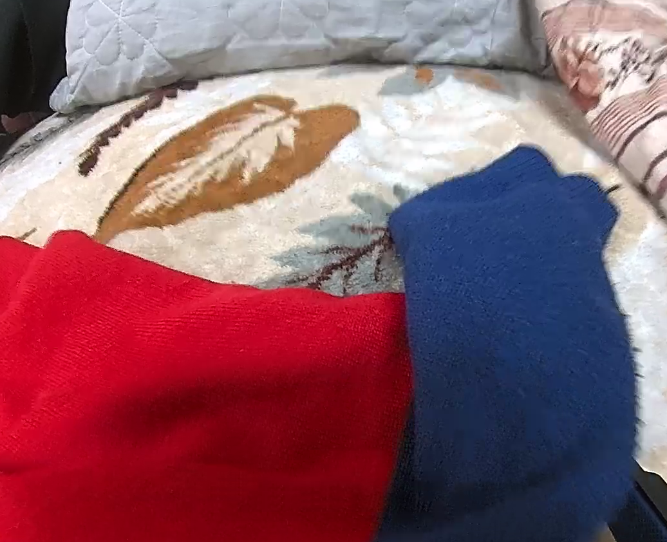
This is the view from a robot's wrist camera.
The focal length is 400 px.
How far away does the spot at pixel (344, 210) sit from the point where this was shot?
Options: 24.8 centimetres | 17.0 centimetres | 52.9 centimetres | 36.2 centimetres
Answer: 17.0 centimetres
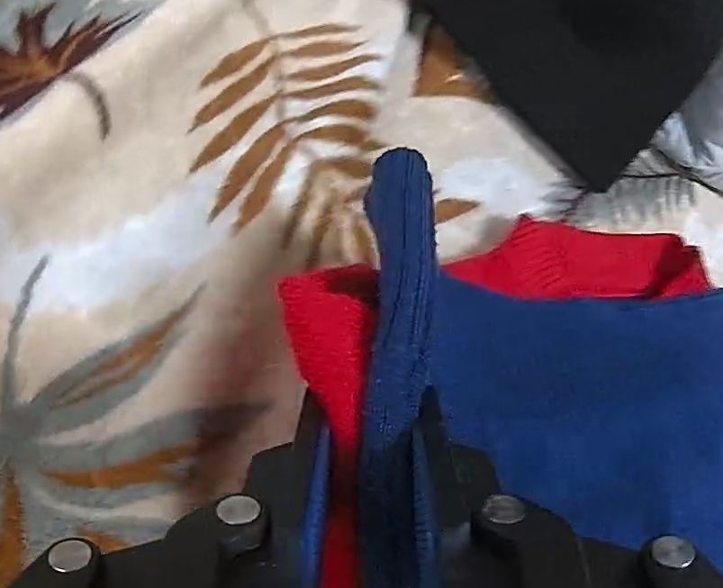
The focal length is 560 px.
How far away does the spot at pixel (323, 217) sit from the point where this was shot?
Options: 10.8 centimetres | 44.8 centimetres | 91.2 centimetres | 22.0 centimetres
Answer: 22.0 centimetres
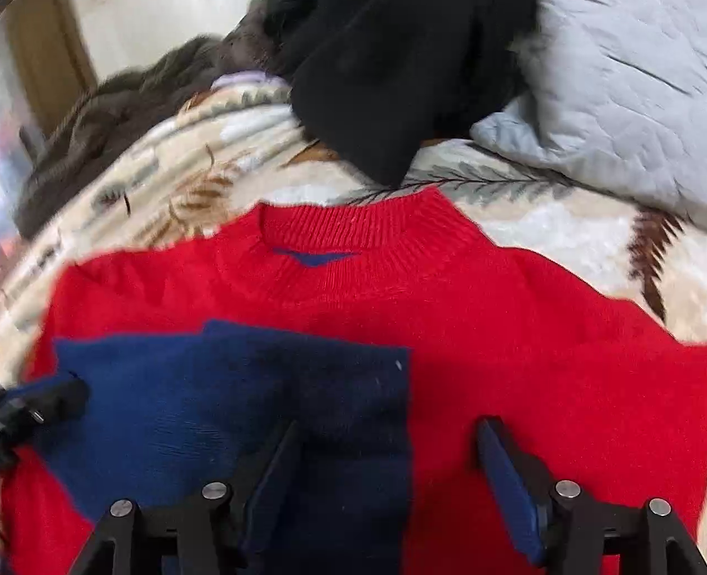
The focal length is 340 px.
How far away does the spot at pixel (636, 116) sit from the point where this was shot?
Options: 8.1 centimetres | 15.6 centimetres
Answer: 15.6 centimetres
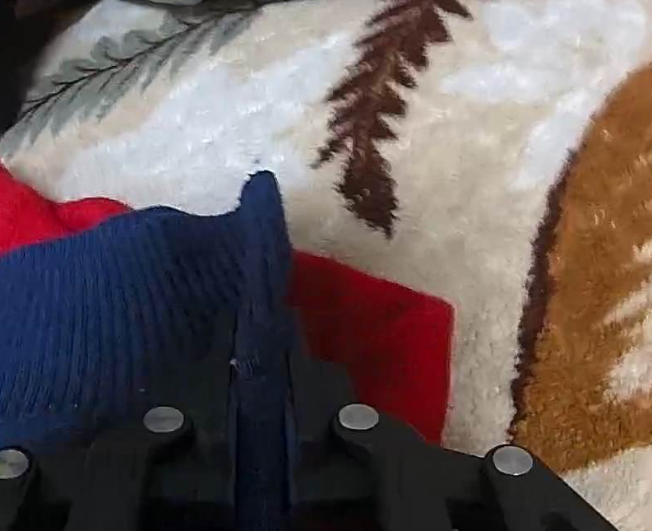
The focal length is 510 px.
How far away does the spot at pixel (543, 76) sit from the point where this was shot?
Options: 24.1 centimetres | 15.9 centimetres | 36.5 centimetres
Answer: 15.9 centimetres
